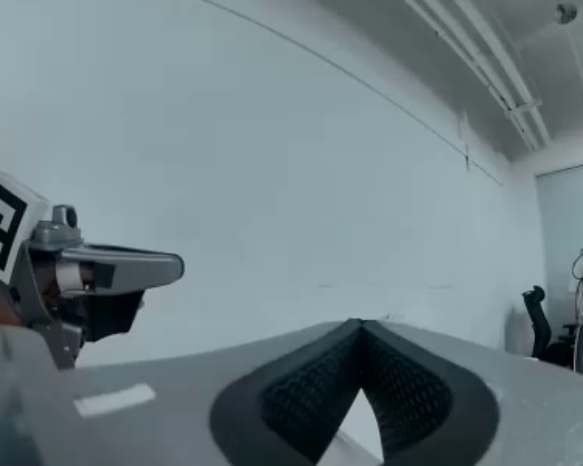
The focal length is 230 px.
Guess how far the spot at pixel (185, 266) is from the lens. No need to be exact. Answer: 748 mm
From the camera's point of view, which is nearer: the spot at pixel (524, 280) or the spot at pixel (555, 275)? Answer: The spot at pixel (555, 275)
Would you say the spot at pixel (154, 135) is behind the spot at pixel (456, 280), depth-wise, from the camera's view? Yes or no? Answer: No
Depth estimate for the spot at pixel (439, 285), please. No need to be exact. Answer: 1169 mm
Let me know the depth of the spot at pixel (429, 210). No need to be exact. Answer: 1196 mm
